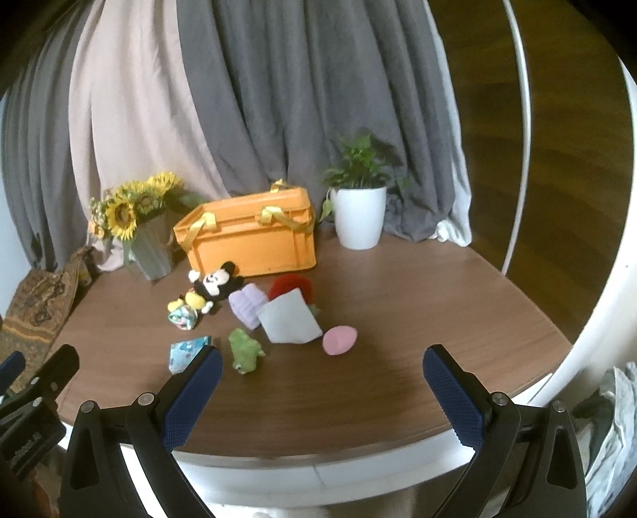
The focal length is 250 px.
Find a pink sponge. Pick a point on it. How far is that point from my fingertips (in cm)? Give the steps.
Where the fingertips would meet: pixel (324, 341), depth ≈ 12.9 cm
Pink sponge: pixel (339, 339), depth ≈ 32.0 cm
Ahead = object depth - fingertip depth = 32.0 - 12.9 = 19.1 cm
Right of the fingertips ≈ 2.1 cm
Down from the fingertips ≈ 5.1 cm
Distance = √(ahead² + right² + down²) = √(19.1² + 2.1² + 5.1²) = 19.9 cm
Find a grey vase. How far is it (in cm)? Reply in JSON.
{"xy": [154, 251], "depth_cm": 50.4}
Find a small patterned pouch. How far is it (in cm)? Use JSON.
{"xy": [183, 318], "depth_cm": 36.8}
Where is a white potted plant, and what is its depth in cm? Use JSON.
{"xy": [360, 211], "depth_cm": 53.1}
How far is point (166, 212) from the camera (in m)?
0.51
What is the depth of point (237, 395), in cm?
27.5
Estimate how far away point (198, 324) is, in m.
0.39
